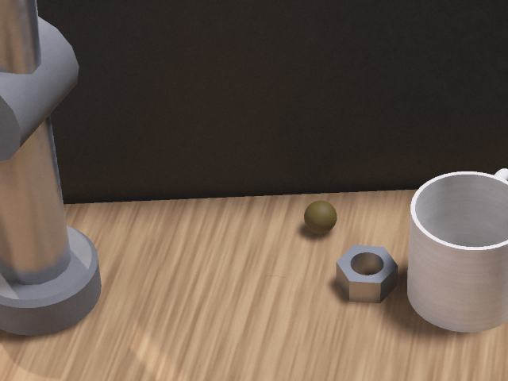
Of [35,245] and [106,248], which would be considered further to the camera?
[106,248]

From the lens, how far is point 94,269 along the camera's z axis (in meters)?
1.087

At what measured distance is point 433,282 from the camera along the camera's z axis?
1054mm

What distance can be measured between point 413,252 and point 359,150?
0.424 feet

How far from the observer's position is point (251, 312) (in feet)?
3.589

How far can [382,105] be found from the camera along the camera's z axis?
1.138m

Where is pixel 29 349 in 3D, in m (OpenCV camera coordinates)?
(-0.158, 0.112, 1.073)

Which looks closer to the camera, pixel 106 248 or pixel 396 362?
pixel 396 362

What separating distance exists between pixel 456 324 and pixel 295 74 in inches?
8.52

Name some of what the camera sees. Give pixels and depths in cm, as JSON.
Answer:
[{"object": "nut", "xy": [367, 263], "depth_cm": 111.6}, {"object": "ball", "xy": [320, 217], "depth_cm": 113.9}]

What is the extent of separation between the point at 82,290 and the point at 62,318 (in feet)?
0.080

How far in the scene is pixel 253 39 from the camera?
109.6 cm

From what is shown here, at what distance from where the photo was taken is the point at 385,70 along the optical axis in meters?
1.117

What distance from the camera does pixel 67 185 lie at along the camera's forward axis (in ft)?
3.870

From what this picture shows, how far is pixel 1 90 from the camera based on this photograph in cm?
94.5

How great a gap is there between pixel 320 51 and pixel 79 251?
0.225m

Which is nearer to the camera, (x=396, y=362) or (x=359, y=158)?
(x=396, y=362)

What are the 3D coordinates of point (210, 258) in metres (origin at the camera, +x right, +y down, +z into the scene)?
(-0.032, 0.051, 1.139)
